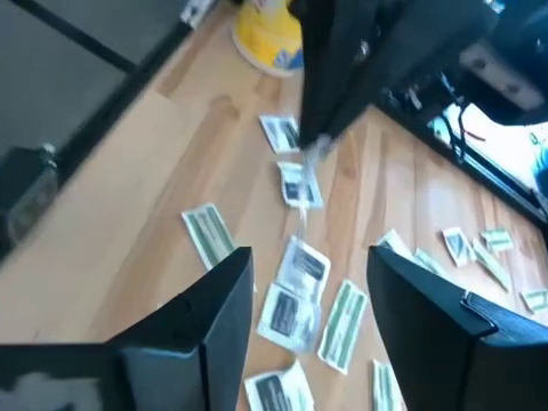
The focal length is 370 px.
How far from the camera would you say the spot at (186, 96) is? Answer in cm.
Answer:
The spot at (186, 96) sits about 39.6 cm away.
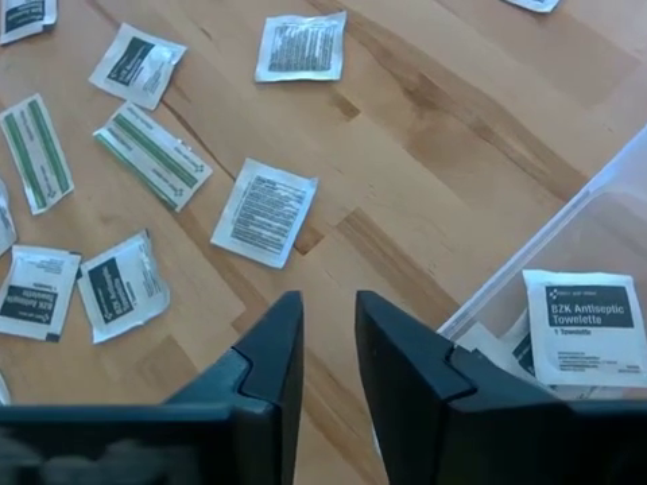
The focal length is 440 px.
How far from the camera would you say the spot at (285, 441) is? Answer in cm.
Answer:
The spot at (285, 441) sits about 6.6 cm away.
